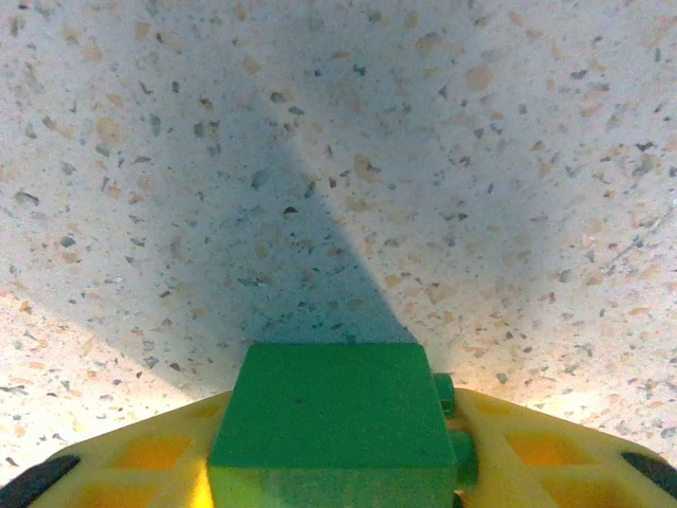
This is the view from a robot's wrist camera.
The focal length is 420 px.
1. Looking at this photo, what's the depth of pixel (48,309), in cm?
About 9.0 cm.
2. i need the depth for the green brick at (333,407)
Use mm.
About 74 mm.
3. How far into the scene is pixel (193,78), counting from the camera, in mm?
About 71 mm.
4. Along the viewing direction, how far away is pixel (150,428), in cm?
About 7.2 cm.
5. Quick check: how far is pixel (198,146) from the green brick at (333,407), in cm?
About 5.3 cm.
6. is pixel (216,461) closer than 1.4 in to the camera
No.
